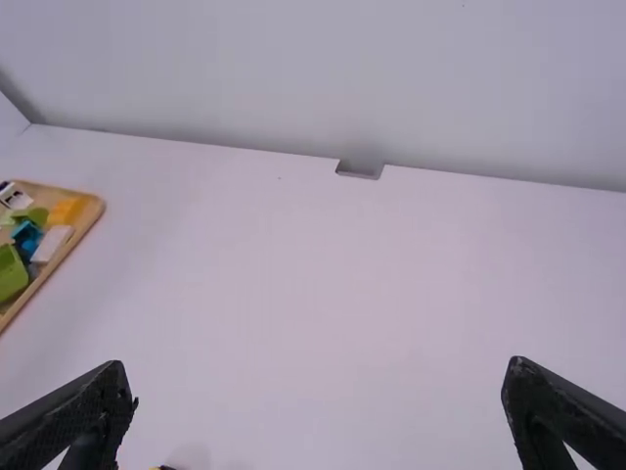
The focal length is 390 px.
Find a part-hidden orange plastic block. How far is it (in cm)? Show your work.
Position in the image: (64, 214)
Endpoints: (52, 225), (81, 197)
Size in pixels = sqrt((81 - 52)^2 + (225 - 197)^2) = 40 px
Physical size: about 6.0 cm
Distance = focal length * physical size / size in pixels = 390 * 6.0 / 40 = 58.5 cm
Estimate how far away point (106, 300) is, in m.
0.487
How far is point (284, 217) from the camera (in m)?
0.514
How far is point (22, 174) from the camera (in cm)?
70.7
